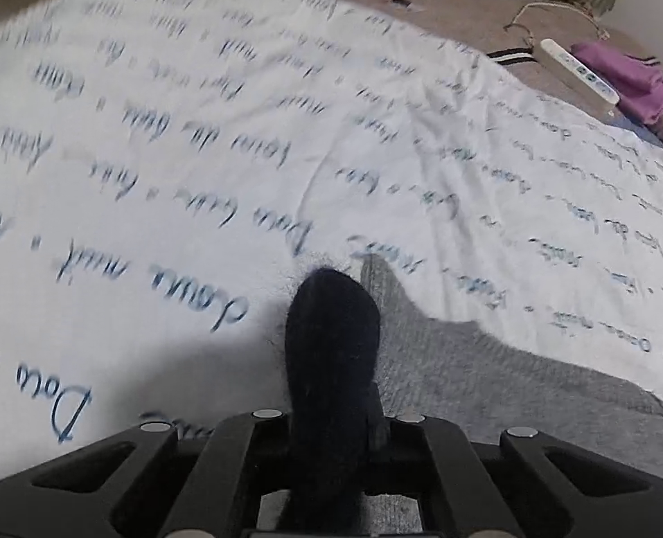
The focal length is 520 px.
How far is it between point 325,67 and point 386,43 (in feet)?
0.334

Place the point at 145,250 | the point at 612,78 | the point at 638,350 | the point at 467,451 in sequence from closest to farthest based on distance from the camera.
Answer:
the point at 467,451
the point at 145,250
the point at 638,350
the point at 612,78

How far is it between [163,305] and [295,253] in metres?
0.080

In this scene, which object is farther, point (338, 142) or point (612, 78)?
point (612, 78)

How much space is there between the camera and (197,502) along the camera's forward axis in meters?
0.069

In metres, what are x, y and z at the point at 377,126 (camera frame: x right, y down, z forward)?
(0.036, -0.111, 0.391)

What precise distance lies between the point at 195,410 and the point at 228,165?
165 mm

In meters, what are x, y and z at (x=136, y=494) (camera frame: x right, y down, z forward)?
(-0.031, 0.035, 0.072)

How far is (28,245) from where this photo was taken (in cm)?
22.3

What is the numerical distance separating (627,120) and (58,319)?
909 millimetres

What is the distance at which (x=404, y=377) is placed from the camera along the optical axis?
241 millimetres

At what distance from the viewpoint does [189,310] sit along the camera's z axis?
0.232 metres

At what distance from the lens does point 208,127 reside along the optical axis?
331mm

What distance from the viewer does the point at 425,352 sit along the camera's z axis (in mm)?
255

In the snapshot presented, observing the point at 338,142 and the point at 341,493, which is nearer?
the point at 341,493

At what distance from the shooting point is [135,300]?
0.225m

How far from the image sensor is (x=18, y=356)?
18.7 cm

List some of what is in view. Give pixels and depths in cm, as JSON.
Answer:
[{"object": "white remote", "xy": [578, 68], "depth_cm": 79.3}, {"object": "sock", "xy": [522, 397], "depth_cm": 25.3}, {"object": "bed sheet", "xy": [107, 154], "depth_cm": 28.5}]
